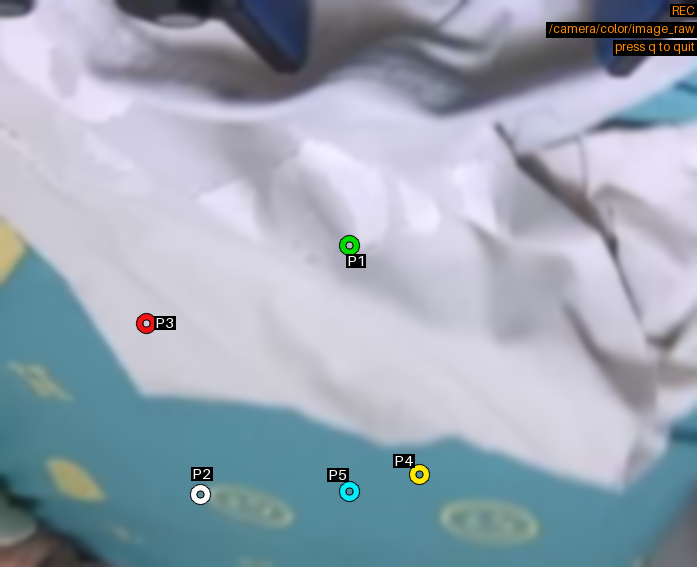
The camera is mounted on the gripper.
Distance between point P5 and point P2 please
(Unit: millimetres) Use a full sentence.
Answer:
distance from point P5 to point P2 is roughly 153 millimetres
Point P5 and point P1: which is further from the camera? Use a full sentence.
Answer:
Comparing point P5 with point P1, the object at greater depth is point P5.
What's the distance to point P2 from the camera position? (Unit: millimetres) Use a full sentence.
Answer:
The z-distance from the camera to point P2 is 670 millimetres.
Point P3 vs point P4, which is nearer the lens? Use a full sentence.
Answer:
Comparing how far point P3 and point P4 are from the camera, the nearer is point P3.
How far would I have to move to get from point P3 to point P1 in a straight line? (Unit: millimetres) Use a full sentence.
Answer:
Measured point to point, point P3 and point P1 are 168 millimetres apart.
